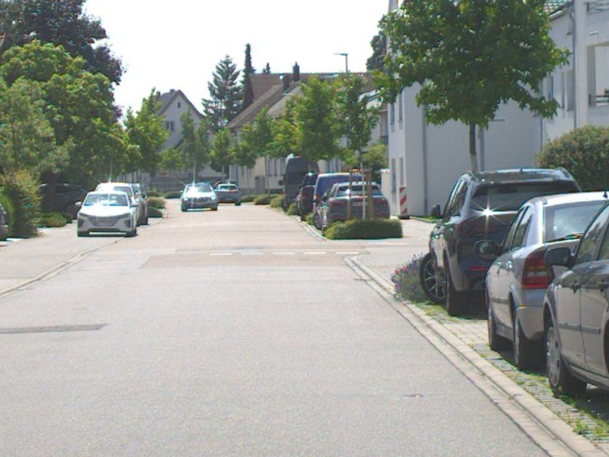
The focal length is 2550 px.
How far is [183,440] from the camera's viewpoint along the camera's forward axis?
1602 centimetres

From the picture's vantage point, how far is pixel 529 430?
16909 millimetres

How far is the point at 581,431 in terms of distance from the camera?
16.5 m

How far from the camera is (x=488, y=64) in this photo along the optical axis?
115 ft
